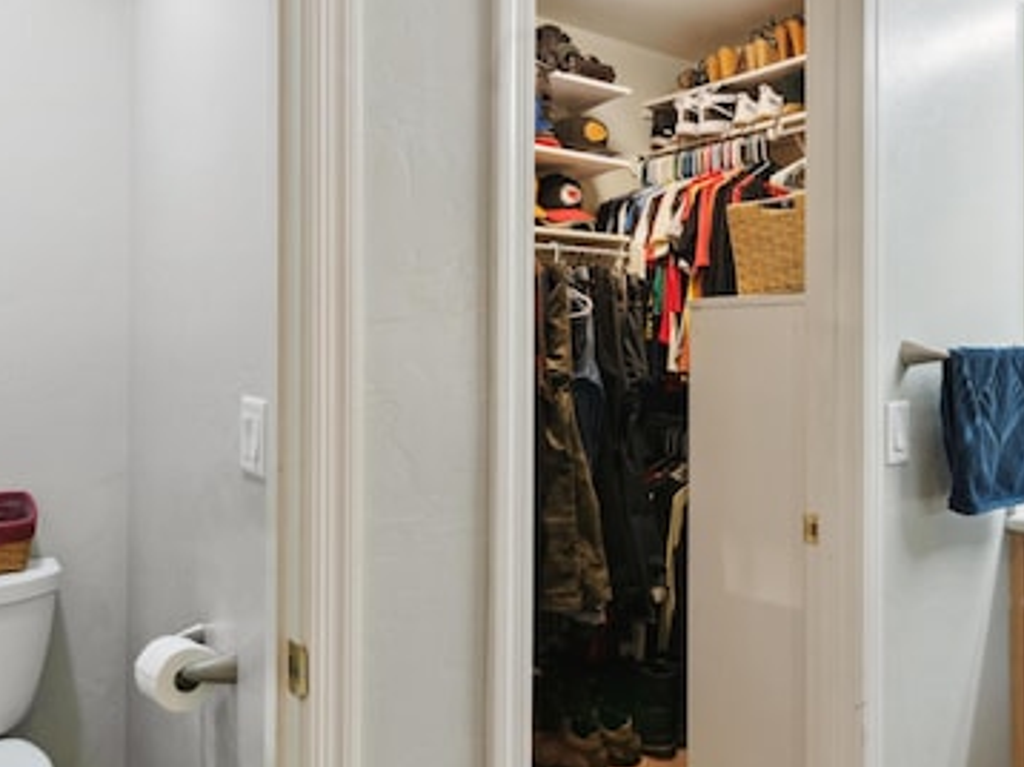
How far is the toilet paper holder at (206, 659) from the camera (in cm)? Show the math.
Edges: (166, 659), (237, 659)
Physical size ~ 10.5 cm
Size in the image = 237 - 166 = 71 px
Focal length ~ 780 px
Depth = focal length * physical size / size in the image = 780 * 10.5 / 71 = 115.4 cm
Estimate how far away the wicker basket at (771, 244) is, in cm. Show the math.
Edges: (766, 199), (766, 295)
Physical size ~ 22.2 cm
Size in the image = 295 - 199 = 96 px
Depth = focal length * physical size / size in the image = 780 * 22.2 / 96 = 180.4 cm
